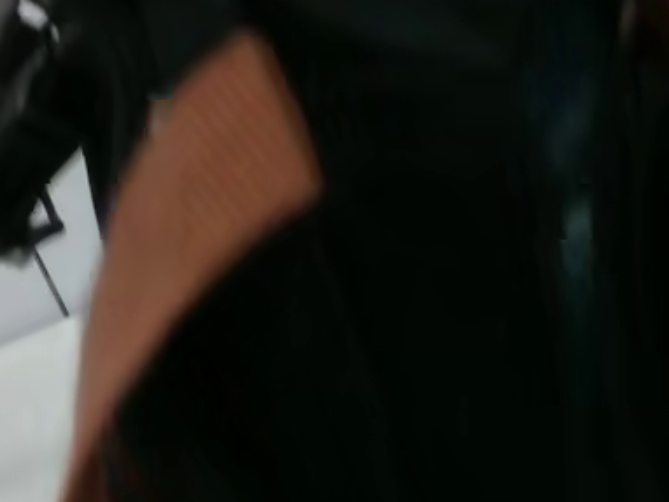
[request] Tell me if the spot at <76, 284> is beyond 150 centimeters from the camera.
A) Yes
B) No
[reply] B
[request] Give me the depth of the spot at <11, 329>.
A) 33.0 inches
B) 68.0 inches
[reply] A
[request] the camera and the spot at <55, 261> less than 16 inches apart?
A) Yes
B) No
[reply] B
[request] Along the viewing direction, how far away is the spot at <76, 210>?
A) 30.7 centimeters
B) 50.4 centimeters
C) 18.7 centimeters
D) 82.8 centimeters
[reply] D
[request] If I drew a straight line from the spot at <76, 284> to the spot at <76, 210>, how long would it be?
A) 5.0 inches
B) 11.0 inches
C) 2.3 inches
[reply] C
